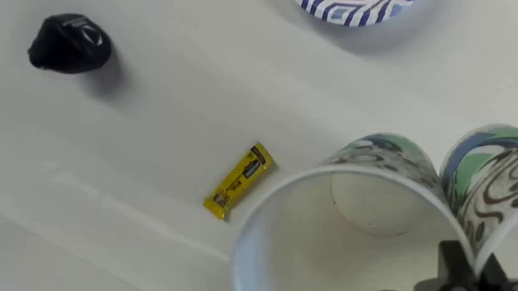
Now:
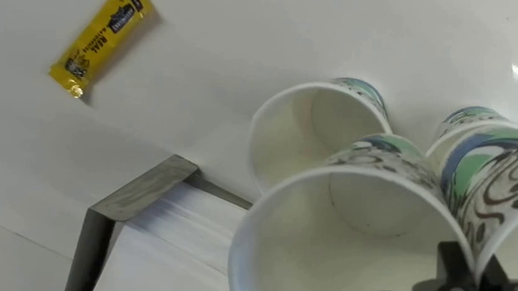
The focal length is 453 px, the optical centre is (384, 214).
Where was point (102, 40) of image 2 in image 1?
[238, 183]
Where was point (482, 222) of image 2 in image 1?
moved
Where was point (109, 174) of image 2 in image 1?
hidden
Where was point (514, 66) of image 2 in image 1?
out of view
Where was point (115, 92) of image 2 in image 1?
[245, 214]
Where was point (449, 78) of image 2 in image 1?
hidden
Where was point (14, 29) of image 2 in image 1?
[182, 176]
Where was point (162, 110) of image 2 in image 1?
hidden
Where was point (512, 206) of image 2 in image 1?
moved
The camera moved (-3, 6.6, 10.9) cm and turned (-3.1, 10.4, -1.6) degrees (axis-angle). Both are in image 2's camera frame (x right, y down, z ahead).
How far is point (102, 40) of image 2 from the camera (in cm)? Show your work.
Match in image 1: (238, 183)
Lens distortion: small
With the camera's turn undone = (238, 183) rotated by (3.1, -10.4, 1.6) degrees = (141, 149)
Shift in y = 149 - 40 = 109 px
Pixels from centre = 149 - 214 = -65 px
Depth = (focal length × move down - pixels from centre × move ahead) / shift = (453 × 6.6 - (-65) × 10.9) / 109 = (2989.8 - (-708.5)) / 109 = 3698.3 / 109 = 33.9 cm
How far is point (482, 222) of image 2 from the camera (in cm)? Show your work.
Match in image 1: it moved, so can't triangulate
Estimated depth ≈ 16.7 cm
